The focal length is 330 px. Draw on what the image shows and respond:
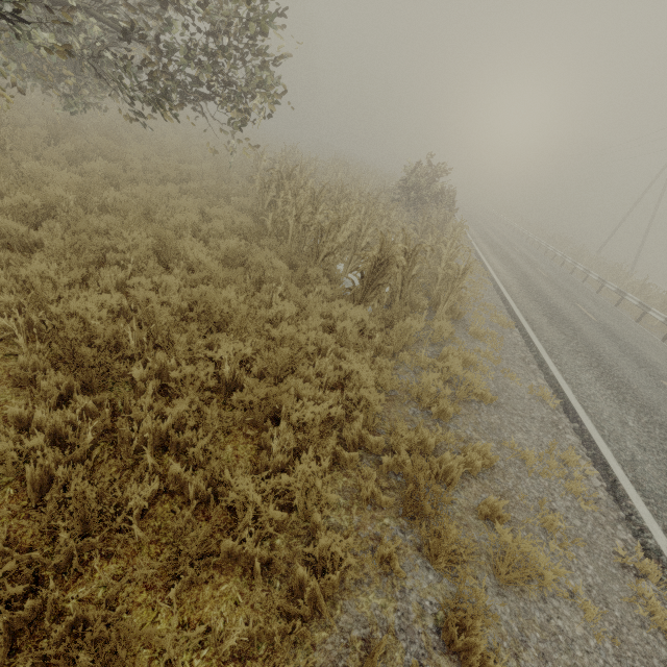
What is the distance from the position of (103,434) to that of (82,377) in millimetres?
694

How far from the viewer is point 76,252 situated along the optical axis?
5512 millimetres

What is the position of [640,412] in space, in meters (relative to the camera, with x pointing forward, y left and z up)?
(6.91, -6.36, -1.63)

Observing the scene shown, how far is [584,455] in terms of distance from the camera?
17.5 ft

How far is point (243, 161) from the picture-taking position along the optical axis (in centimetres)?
1759

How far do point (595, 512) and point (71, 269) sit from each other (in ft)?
26.9

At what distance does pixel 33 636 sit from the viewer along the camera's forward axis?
2121mm

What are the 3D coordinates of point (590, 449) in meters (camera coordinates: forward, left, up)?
(5.46, -4.20, -1.90)

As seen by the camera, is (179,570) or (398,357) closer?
(179,570)

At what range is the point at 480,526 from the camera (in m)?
3.64

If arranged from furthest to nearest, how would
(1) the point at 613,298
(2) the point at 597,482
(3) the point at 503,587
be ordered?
1. (1) the point at 613,298
2. (2) the point at 597,482
3. (3) the point at 503,587

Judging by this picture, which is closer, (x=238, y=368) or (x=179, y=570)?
(x=179, y=570)

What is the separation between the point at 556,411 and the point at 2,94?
1008 cm

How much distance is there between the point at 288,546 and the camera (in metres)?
3.03

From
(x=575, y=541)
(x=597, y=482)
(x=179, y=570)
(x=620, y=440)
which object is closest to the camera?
(x=179, y=570)

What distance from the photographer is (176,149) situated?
14.9 m

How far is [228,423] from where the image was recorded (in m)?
3.70

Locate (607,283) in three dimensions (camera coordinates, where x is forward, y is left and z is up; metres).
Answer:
(18.73, -15.37, 2.78)

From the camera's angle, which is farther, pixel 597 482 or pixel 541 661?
pixel 597 482

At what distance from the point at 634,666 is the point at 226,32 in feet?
37.7

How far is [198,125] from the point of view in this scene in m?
25.3

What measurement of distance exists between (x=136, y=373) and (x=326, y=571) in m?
2.84
